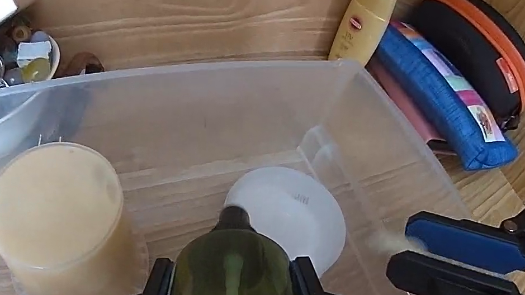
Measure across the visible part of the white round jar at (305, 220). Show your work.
Actual size ≈ 6.3 cm
Opposite edges: (246, 173), (342, 250)
Size in pixels = √((342 − 246)² + (250 − 173)²) = 123 px
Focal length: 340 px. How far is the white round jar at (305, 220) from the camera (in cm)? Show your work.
Distance = focal length × actual size ÷ size in pixels = 340 × 6.3 ÷ 123 = 17.4 cm
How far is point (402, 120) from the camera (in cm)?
16.8
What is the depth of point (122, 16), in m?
0.230
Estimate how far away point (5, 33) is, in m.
0.161
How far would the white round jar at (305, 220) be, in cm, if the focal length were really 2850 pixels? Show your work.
Distance = focal length × actual size ÷ size in pixels = 2850 × 6.3 ÷ 123 = 146.0 cm
